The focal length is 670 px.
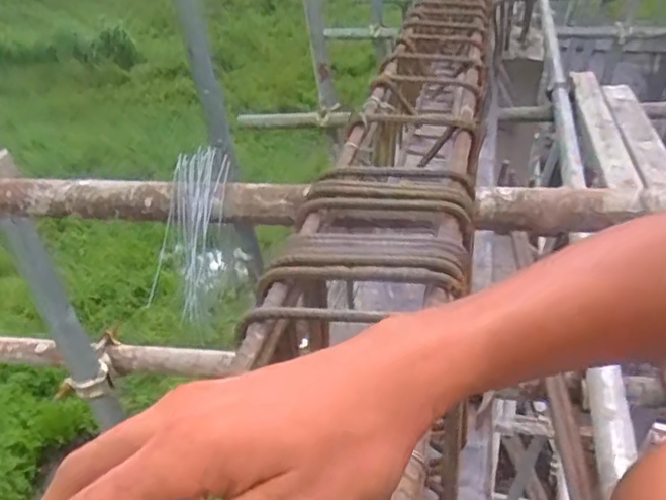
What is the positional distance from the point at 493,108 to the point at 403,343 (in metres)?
1.57

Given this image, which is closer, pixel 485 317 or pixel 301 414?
pixel 301 414

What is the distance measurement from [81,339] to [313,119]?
122.3cm

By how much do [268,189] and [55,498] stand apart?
531 millimetres

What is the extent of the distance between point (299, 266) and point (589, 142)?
120.8cm

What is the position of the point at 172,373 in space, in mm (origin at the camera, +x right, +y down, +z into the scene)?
(-270, 208, 1125)

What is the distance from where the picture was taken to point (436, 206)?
0.63 meters

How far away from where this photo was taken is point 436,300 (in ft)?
1.72

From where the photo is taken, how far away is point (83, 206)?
80.8 centimetres

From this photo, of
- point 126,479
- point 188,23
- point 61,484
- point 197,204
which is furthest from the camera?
point 188,23

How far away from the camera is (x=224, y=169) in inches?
31.15

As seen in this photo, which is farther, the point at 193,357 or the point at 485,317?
the point at 193,357

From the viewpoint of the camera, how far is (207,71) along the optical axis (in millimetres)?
1374

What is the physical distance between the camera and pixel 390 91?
36.45 inches

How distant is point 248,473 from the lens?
231 millimetres

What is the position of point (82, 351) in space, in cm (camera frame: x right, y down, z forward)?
(-40.0, 16.2, 106.9)

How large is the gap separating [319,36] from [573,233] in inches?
58.54

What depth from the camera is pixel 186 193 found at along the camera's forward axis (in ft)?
2.57

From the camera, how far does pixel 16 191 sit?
2.719 feet

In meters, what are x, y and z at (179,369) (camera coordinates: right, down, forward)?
(-0.258, 0.201, 1.124)

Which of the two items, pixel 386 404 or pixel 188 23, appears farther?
pixel 188 23

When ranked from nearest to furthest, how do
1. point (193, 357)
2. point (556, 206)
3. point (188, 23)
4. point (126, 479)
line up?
point (126, 479) < point (556, 206) < point (193, 357) < point (188, 23)

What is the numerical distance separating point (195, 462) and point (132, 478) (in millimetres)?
23
